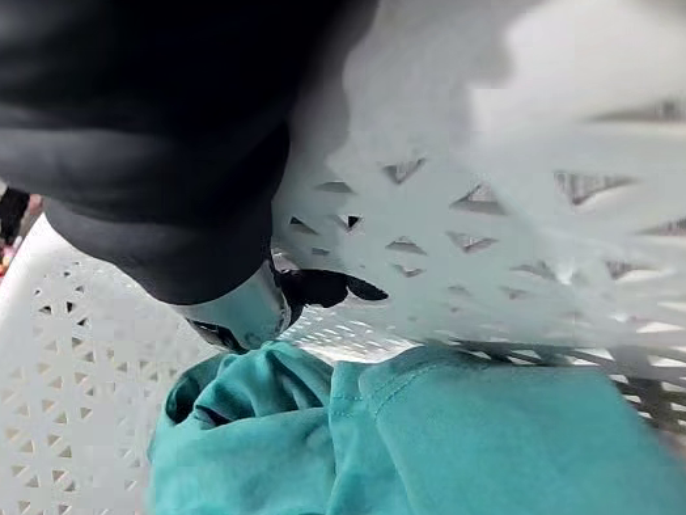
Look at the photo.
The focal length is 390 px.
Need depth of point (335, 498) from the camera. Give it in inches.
4.8 inches

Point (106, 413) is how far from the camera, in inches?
7.7 inches

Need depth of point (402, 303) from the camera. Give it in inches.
4.3 inches

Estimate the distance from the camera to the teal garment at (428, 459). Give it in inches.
4.0 inches

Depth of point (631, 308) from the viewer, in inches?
3.1 inches

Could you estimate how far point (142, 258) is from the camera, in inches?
2.3 inches

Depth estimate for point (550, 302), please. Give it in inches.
3.3 inches

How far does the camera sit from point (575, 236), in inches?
2.5 inches

